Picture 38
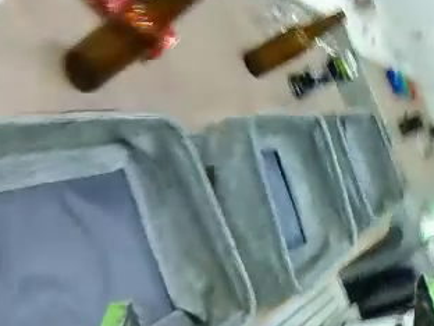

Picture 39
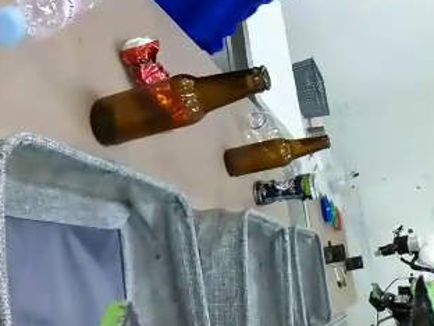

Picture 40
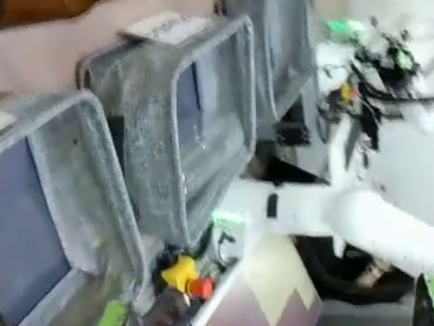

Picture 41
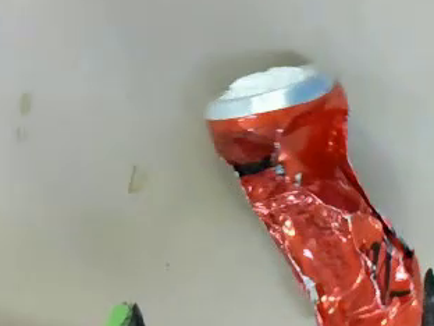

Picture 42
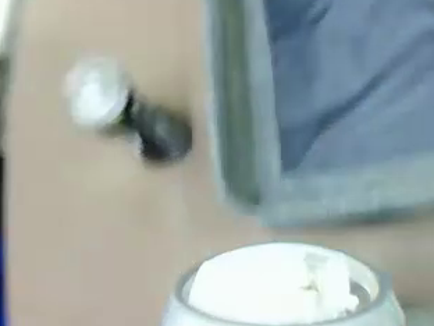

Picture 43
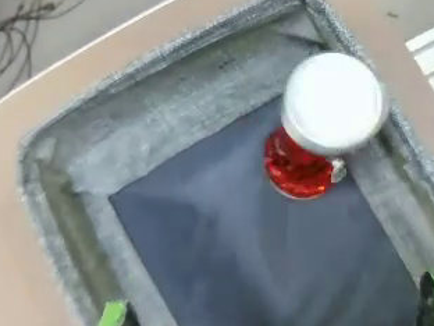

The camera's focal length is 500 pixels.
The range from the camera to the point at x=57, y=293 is 373 millimetres.
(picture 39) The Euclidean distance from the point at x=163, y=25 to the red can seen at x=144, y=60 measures 185 millimetres.
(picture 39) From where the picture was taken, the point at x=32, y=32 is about 439 millimetres away.
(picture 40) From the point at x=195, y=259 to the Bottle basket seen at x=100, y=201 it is 586 millimetres.
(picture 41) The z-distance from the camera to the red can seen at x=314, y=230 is 188 millimetres.
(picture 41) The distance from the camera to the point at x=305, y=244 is 191 millimetres.
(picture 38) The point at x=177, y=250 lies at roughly 523 millimetres from the camera.
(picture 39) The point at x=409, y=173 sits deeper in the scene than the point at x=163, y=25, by 2831 millimetres.
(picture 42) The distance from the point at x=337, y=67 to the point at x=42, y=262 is 374 millimetres.
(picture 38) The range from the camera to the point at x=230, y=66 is 820 millimetres.
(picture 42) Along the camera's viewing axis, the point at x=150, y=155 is 472 millimetres out.
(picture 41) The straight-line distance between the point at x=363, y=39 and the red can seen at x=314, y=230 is 86 millimetres.
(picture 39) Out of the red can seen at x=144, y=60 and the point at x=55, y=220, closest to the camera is the point at x=55, y=220.
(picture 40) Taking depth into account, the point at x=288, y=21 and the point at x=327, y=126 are 1262 millimetres apart.
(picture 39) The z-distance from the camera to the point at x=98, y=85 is 549 millimetres.
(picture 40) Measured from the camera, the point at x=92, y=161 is 472 millimetres away.
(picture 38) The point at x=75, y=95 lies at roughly 518 millimetres from the camera.
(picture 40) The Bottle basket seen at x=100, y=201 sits 502 millimetres from the camera.
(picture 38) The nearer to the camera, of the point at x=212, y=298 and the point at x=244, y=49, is the point at x=212, y=298.
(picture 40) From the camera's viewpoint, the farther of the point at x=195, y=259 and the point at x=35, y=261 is the point at x=195, y=259.
